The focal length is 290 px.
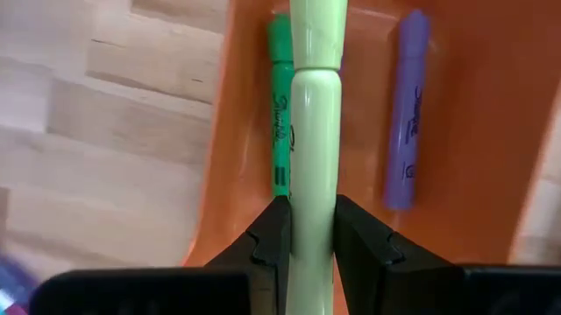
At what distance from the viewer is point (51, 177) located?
0.196m

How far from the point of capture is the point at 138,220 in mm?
200

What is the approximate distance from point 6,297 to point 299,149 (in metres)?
0.243

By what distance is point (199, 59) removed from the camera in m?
0.187

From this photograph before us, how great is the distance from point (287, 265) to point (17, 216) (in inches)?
8.75

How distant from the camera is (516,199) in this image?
0.118m

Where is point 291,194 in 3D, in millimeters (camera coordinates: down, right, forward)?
(12, 2, 94)

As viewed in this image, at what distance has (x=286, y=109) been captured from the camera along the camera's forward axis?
0.553 ft

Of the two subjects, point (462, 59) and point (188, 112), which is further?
point (188, 112)

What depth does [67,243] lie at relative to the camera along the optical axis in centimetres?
20.2

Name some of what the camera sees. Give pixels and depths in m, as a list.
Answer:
- pale green marker (313, 131): 0.088 m

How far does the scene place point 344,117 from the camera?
188 mm

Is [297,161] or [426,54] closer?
[297,161]

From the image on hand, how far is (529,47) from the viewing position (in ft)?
0.400

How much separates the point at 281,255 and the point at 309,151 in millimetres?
34

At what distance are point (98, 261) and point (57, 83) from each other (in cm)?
12.7

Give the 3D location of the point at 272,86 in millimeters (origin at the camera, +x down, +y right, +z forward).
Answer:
(-44, -8, 172)

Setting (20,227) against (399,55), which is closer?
(399,55)
